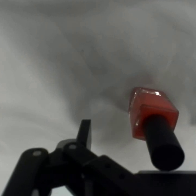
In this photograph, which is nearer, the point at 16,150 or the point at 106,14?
the point at 106,14

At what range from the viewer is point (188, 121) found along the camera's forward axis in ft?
0.579

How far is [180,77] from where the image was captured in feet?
0.538

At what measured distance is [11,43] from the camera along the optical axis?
167 mm

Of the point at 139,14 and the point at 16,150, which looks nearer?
the point at 139,14

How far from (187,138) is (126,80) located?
0.080 metres

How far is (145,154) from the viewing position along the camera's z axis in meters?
0.192

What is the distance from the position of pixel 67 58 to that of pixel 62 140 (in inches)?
3.03

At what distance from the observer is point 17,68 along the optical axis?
0.569 ft

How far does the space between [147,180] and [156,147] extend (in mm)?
24

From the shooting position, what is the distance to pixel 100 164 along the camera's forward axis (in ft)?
0.302

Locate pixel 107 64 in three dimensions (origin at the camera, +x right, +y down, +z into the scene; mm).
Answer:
(8, -28, 165)

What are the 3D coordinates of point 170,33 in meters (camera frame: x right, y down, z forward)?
(0.057, -0.050, 0.153)

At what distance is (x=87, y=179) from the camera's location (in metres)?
0.095

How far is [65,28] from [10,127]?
0.347 ft

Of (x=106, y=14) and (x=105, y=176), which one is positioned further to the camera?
(x=106, y=14)

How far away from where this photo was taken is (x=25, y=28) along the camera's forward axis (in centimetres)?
16.2
